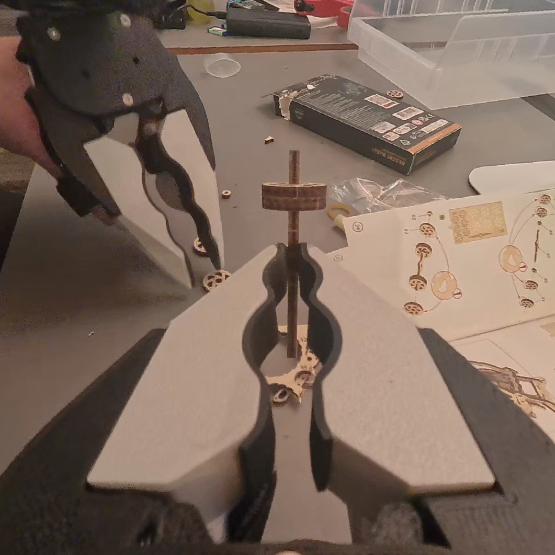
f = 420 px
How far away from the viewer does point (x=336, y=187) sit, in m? ~0.362 m
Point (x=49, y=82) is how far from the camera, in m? ~0.218 m
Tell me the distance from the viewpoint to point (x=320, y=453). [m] ~0.074 m
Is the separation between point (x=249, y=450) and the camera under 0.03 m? no
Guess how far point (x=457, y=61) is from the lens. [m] ~0.466 m
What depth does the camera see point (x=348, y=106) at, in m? ~0.449 m
